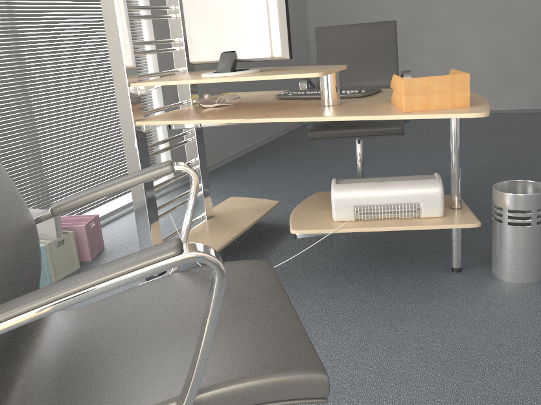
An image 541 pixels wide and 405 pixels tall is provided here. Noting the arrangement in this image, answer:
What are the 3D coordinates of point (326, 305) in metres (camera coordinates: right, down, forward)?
(0.22, 0.40, 2.24)

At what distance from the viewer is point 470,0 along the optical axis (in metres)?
5.85

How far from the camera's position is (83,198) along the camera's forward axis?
1.22 metres

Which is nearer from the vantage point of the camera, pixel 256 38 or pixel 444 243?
pixel 256 38

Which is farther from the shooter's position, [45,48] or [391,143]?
[391,143]

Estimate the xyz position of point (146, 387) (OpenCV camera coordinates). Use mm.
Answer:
(-190, 285, 899)

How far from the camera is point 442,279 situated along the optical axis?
2364 millimetres

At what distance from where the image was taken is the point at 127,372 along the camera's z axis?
956 mm

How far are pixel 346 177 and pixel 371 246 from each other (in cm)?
135

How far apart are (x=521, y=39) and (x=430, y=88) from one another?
14.8ft

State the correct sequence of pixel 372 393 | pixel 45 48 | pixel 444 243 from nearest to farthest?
pixel 372 393, pixel 444 243, pixel 45 48

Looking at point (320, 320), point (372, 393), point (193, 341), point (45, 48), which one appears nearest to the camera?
point (193, 341)

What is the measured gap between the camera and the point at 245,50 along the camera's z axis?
228cm

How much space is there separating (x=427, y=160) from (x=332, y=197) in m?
2.29

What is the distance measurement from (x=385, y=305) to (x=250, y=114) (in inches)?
36.0

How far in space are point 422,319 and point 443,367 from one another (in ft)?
1.00

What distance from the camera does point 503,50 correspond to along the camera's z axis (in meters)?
5.87

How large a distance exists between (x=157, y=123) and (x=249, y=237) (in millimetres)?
947

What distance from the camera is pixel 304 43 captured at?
6.51m

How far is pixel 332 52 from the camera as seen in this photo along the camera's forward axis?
334cm

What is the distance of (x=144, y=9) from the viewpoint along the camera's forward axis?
248cm

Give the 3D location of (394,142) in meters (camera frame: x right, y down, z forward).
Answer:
(1.11, -0.54, 5.10)

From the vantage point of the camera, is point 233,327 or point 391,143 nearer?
point 233,327
